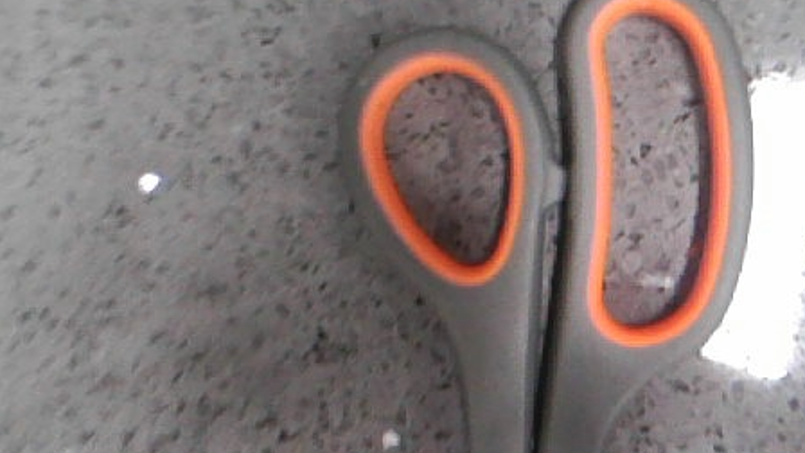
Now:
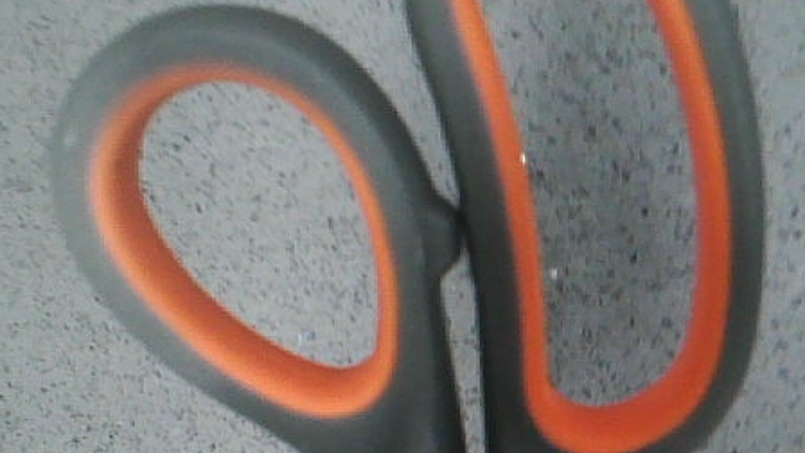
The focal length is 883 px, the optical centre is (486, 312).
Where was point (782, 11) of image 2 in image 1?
out of view
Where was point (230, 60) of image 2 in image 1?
moved
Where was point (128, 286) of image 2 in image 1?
moved
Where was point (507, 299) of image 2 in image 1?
moved
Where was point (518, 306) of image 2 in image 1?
moved
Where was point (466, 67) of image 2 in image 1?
moved
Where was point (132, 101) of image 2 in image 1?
moved
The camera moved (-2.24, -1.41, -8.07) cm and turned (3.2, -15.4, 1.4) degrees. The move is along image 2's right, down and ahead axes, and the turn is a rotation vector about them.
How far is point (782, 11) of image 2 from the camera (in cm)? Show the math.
Same point in image 1: out of view, so can't triangulate
Depth ≈ 24.2 cm
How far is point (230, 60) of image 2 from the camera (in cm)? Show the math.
Same point in image 1: it moved, so can't triangulate
Depth ≈ 9.1 cm
